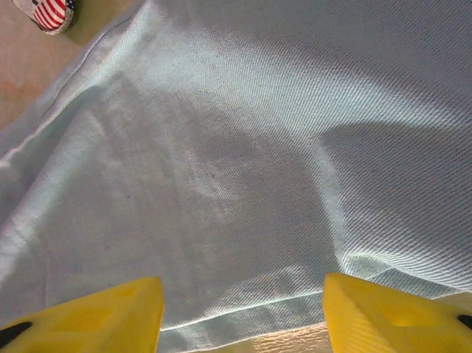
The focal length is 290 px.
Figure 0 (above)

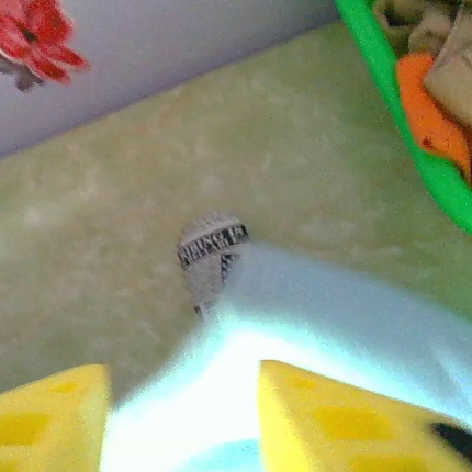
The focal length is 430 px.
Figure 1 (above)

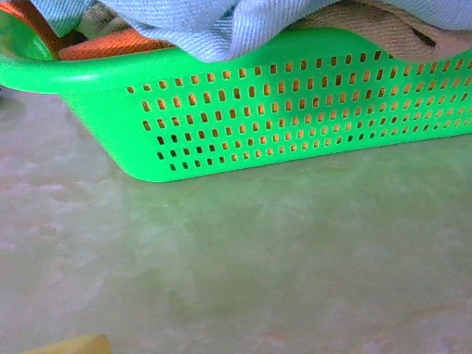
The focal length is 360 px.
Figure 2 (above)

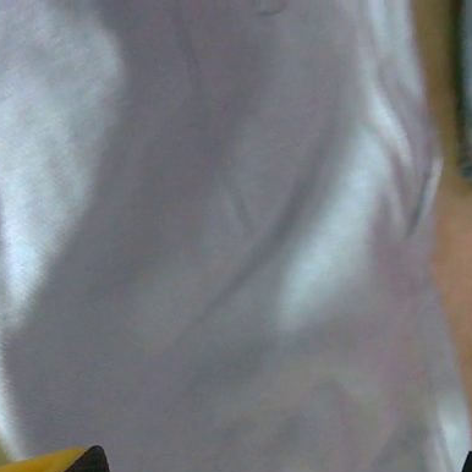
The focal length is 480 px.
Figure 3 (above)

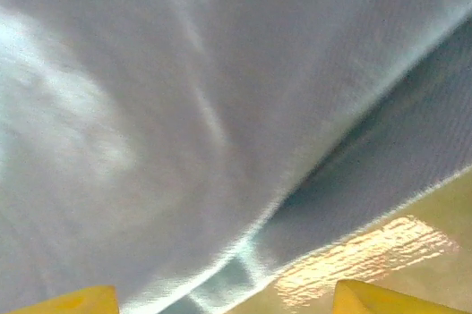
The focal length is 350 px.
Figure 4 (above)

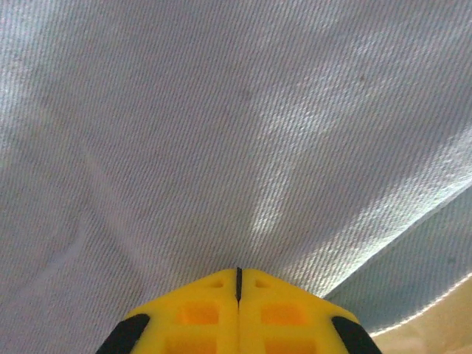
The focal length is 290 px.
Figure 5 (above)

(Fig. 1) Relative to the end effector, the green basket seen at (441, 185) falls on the right.
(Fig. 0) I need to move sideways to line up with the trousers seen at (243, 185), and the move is 2 millimetres to the right.
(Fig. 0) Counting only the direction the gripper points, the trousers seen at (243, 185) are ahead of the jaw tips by 96 millimetres.
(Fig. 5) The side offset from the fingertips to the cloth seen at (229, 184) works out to 4 millimetres to the left.
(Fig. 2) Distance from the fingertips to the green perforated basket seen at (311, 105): 136 millimetres.
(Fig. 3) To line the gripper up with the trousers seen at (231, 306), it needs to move 26 millimetres to the left.
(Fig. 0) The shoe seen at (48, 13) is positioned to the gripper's left.
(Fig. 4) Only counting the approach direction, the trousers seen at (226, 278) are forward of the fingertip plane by 46 millimetres.
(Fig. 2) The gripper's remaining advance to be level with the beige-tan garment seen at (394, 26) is 94 millimetres.
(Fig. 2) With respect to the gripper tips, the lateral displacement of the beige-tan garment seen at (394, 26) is 42 millimetres to the right.
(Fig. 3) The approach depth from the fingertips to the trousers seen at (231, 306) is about 124 millimetres.
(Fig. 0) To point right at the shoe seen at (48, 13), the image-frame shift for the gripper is up.
